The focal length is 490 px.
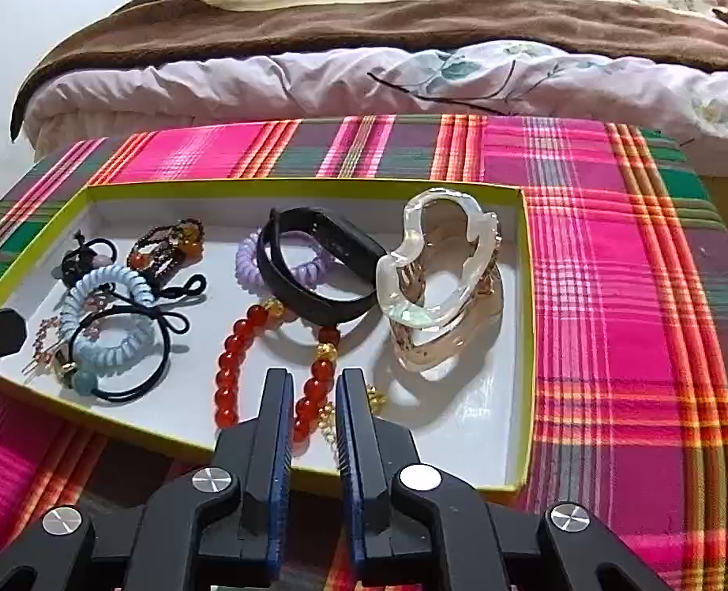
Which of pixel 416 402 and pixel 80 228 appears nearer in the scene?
pixel 416 402

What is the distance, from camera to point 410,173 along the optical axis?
304 mm

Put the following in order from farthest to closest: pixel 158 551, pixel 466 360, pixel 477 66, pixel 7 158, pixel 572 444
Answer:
pixel 7 158 > pixel 477 66 > pixel 466 360 > pixel 572 444 > pixel 158 551

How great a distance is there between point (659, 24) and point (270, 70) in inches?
27.57

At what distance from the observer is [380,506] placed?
77mm

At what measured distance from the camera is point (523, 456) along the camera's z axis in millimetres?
140

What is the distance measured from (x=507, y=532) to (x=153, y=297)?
0.203 m

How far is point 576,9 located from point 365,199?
765 mm

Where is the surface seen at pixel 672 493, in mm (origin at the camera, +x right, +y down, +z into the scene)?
(120, 77, 147)

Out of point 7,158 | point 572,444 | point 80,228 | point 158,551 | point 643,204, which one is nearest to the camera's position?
point 158,551

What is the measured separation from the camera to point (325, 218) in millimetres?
232

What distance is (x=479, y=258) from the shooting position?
0.612 feet

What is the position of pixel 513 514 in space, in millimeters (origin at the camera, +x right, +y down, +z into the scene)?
(27, 39, 77)

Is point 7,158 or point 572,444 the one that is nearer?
point 572,444

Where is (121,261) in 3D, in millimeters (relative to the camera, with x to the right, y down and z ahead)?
(-149, -20, 273)

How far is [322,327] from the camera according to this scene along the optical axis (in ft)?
0.691

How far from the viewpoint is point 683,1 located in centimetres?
80.8

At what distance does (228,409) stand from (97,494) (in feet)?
0.232

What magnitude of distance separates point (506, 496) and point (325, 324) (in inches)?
4.26

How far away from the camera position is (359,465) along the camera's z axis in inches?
3.36

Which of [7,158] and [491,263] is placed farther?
[7,158]

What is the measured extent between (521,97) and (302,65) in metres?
0.297

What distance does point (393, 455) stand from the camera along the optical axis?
89 millimetres
